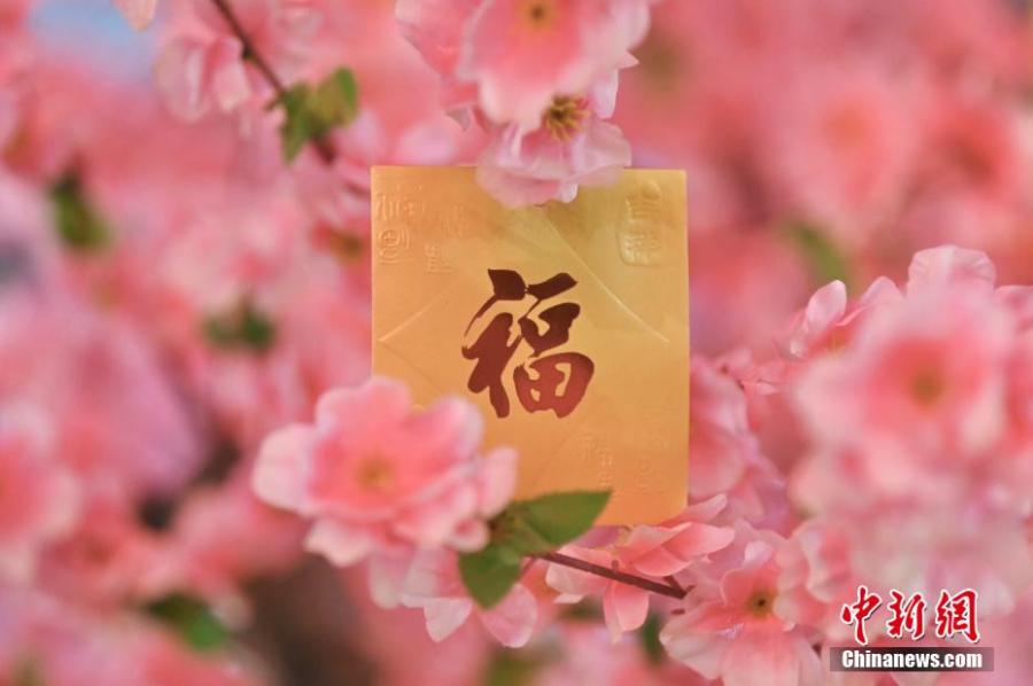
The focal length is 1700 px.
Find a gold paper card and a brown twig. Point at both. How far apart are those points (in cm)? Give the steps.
Gold paper card: at (545, 325), depth ≈ 37.6 cm
Brown twig: at (616, 575), depth ≈ 37.1 cm
Offset across the image ≈ 5.7 cm
Depth offset = 37.6 - 37.1 = 0.5 cm
Straight-line distance = √(offset across the image² + depth offset²) = √(5.7² + 0.5²) = 5.7 cm
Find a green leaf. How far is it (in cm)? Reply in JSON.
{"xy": [553, 520], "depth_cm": 35.8}
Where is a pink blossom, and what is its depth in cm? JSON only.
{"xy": [385, 477], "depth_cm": 34.6}
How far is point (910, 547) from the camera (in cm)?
31.5
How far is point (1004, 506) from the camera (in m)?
0.312
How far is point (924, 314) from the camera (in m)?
0.307
